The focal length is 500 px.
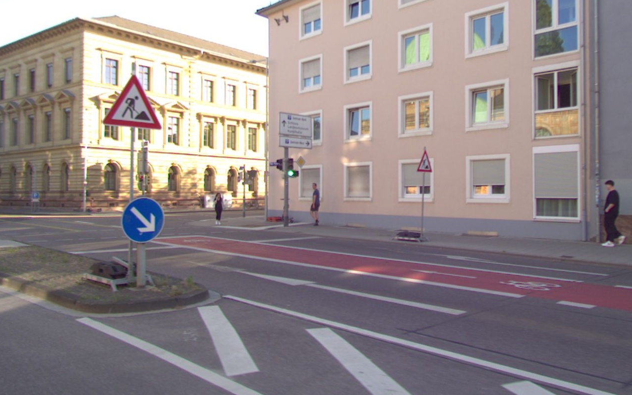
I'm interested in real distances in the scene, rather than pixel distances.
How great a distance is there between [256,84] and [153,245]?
153 feet

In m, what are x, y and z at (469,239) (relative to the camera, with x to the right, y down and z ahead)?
(5.09, 1.35, 16.18)

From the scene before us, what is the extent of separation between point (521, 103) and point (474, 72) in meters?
2.29

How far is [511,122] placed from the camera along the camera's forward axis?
16.9 metres

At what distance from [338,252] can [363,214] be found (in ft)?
30.8

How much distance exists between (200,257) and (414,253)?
534cm

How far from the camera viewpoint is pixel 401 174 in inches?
808

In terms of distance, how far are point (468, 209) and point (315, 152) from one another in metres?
8.80

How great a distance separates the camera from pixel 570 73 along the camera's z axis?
661 inches

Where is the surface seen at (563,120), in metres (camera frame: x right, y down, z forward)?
(8.15, -2.45, 15.79)

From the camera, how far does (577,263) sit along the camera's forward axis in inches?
442

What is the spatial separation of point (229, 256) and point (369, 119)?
1534cm

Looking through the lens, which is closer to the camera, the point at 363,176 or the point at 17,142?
the point at 363,176

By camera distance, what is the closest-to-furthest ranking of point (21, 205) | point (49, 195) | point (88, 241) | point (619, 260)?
point (619, 260) < point (88, 241) < point (49, 195) < point (21, 205)

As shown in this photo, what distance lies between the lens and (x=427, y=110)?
23.1m

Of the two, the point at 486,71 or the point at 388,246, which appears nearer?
the point at 388,246

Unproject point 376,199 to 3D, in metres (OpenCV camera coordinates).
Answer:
(2.66, 0.07, 21.49)

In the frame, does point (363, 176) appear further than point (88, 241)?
Yes

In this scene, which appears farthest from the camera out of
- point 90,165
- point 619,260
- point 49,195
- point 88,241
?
point 49,195

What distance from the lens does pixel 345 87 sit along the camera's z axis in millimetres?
22864

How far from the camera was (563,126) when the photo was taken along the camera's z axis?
52.1ft

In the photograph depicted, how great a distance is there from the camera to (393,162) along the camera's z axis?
68.3 feet

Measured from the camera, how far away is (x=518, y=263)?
10942 mm
